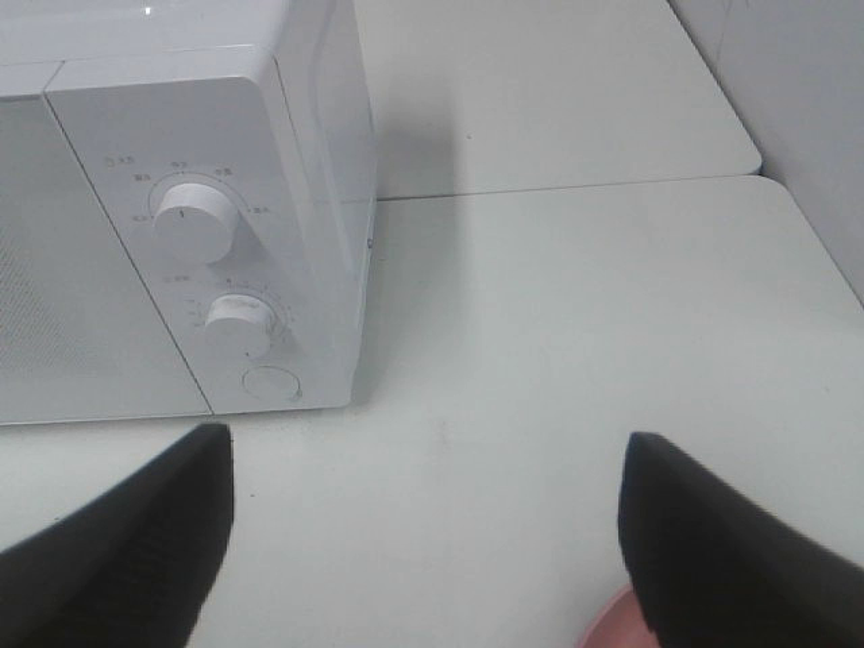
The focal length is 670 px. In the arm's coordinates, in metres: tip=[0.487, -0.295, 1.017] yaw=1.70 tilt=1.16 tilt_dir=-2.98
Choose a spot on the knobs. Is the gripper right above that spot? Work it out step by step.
Knobs: pixel (196, 223)
Spot straight below the gripper: below the image
Error right in the image ≈ -0.111 m
Error up in the image ≈ 0.182 m
Image right, in the arm's axes = (cos(yaw), sin(yaw)) = (cos(1.70), sin(1.70)) = (-0.129, 0.992)
Image up, in the arm's axes = (-sin(yaw), cos(yaw)) = (-0.992, -0.129)
Move = error right × image right + error up × image up = -0.111 × (-0.129, 0.992) + 0.182 × (-0.992, -0.129) = (-0.166, -0.134) m
Goal = tip + move = (0.487, -0.295) + (-0.166, -0.134) = (0.321, -0.429) m
Distance to move = √((-0.166)² + (-0.134)²) = 0.213 m
Lined up (within 0.02 m)? 0.213 ≥ 0.02, so no
